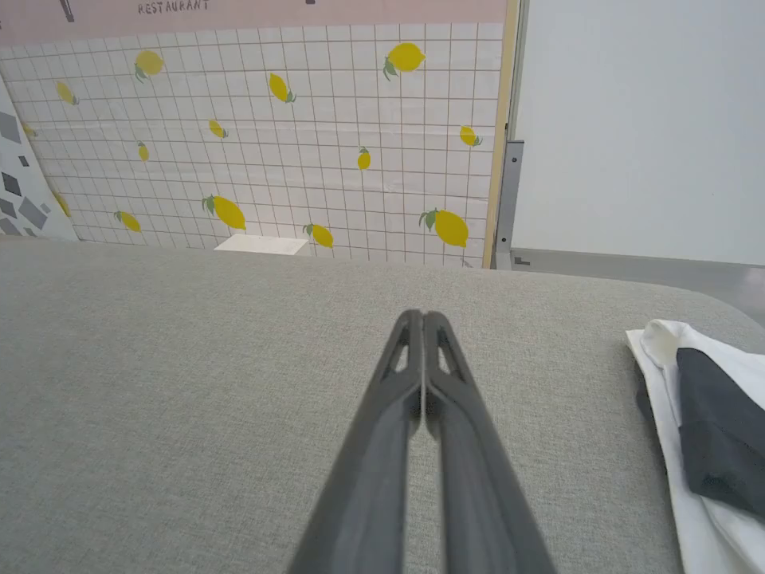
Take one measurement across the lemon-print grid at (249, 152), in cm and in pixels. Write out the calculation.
Real span ≈ 45.2 cm
Edge pixels: (249, 29), (249, 232)
Apparent span = 232 - 29 = 203 px
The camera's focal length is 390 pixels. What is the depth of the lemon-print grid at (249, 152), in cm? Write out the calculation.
Distance from the camera = focal length * real span / apparent span = 390 * 45.2 / 203 = 86.8 cm
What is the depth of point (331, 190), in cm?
90.9
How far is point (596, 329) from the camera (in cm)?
35.1
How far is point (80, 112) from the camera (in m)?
0.936
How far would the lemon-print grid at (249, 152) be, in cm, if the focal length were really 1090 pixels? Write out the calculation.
Distance from the camera = focal length * real span / apparent span = 1090 * 45.2 / 203 = 242.7 cm
